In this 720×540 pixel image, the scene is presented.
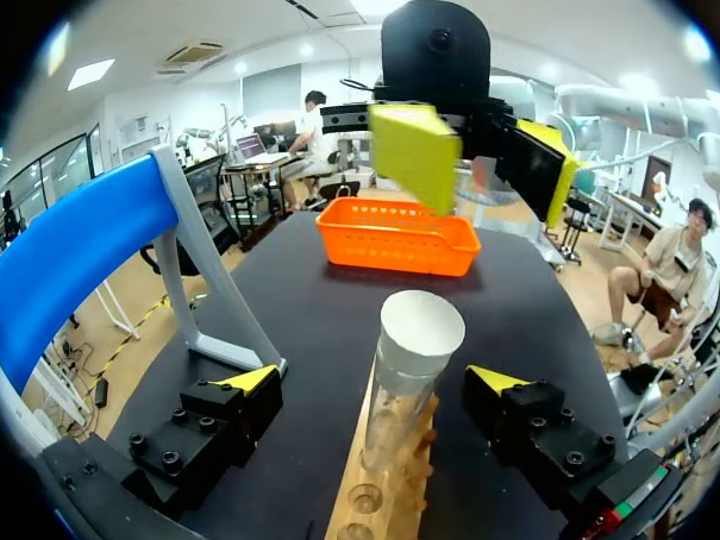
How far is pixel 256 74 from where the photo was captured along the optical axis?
4.25 metres

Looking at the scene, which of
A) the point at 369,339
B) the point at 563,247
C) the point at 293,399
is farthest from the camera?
the point at 563,247

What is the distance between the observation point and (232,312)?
22.1cm

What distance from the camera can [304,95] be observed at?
4.39 m

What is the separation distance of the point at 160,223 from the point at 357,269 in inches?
13.91

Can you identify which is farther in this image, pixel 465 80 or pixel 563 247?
pixel 563 247

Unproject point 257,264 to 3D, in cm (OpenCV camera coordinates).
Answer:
(-20.9, -1.2, 48.8)

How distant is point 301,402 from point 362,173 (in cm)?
359.5

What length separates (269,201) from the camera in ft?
8.13

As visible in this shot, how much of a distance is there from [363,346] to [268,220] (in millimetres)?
2376

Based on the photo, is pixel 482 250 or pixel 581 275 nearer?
pixel 482 250

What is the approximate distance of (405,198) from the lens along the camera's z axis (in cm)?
323.4

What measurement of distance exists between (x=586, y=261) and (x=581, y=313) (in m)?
1.16

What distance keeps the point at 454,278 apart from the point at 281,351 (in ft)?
1.05

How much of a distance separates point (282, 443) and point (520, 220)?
3.47m

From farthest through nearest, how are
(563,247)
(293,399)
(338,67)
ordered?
(338,67) > (563,247) > (293,399)

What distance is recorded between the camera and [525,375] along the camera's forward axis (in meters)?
0.26

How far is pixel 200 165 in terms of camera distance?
956mm

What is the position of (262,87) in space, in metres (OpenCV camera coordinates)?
(-2.314, -4.262, 4.430)

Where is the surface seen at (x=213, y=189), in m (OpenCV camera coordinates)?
(-0.815, -0.449, 1.185)

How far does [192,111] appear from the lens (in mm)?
3476

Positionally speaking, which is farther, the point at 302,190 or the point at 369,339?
the point at 302,190

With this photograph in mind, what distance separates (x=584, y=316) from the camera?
132.9 centimetres
